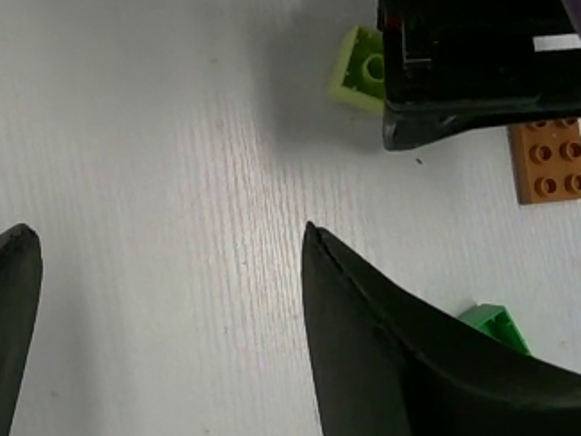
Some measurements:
(1) Seen from the camera, which direction should I sweep my arm to get from the green square brick at <360, 74> over to the orange-brown lego at <549, 165>: left or right?
Solution: Right.
(2) Measuring distance in pixels from the image's bottom edge, which of the orange-brown lego at <549, 165> or the green square brick at <360, 74> is farther?
Solution: The green square brick.
(3) Suppose the image is rotated so its right edge becomes the top edge. Would the green square brick at <360, 74> be above or below the orange-brown lego at <549, 165>?
Solution: Below.
